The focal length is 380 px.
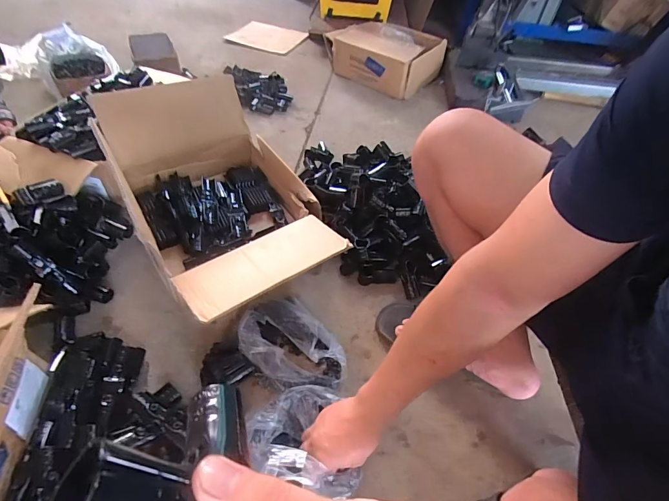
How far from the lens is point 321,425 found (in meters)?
0.53

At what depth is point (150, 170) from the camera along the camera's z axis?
2.797ft

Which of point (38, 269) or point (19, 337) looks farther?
point (38, 269)

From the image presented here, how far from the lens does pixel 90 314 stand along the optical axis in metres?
0.75

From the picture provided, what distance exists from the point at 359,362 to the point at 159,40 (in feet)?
4.68

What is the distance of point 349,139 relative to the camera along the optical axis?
118.8 centimetres

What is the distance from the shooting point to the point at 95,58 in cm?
136.1

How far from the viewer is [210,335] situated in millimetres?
717

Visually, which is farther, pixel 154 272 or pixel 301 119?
pixel 301 119

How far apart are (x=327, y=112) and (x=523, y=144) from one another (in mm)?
930

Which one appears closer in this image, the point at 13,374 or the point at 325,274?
the point at 13,374

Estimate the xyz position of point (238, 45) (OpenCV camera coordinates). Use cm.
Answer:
(-41.9, -89.5, 163.9)

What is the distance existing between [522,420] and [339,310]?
15.31 inches

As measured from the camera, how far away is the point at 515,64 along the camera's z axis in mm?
1650

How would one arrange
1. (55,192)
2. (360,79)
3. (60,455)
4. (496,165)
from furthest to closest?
1. (360,79)
2. (55,192)
3. (60,455)
4. (496,165)

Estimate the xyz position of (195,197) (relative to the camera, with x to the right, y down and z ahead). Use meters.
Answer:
(-0.307, -0.116, 0.827)

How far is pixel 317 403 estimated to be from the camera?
606mm

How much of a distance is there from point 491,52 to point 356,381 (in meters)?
1.53

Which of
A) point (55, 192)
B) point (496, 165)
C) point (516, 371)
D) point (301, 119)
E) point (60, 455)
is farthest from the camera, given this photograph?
point (301, 119)

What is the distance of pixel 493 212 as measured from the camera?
48.5 cm

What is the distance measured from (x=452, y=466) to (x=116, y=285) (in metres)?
0.73

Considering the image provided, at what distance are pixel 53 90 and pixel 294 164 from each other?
1.00 m

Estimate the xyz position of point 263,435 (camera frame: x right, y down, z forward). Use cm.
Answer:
(-10.4, 27.1, 55.1)
